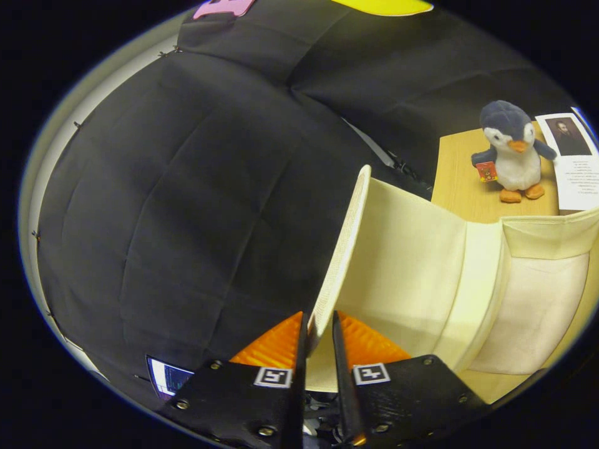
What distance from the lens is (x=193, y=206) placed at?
577 mm

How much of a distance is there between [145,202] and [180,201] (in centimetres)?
12.1

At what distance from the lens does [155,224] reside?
510mm

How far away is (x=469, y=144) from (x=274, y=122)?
2.222 feet

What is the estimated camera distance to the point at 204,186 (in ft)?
1.95

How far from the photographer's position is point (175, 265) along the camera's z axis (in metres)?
0.54

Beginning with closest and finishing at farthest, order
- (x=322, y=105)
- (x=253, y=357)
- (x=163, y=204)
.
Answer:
(x=253, y=357)
(x=163, y=204)
(x=322, y=105)

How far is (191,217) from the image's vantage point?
573 millimetres

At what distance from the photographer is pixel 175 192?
54.3cm

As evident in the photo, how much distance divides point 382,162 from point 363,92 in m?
0.42

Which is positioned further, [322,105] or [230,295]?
[322,105]

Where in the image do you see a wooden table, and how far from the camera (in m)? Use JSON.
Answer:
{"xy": [461, 180], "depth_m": 0.415}

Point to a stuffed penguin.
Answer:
(512, 153)

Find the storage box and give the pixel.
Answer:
(511,293)

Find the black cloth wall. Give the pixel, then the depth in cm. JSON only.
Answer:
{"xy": [174, 206], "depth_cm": 54.3}

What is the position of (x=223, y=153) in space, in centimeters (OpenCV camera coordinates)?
(-25.7, -27.1, 61.6)

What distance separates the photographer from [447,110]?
1.435ft

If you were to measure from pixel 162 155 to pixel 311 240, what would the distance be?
639 millimetres

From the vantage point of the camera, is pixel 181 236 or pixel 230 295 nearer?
pixel 181 236

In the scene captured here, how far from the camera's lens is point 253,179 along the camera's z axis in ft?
2.18

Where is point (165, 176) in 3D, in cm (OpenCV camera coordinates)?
(-42.3, -17.3, 52.5)
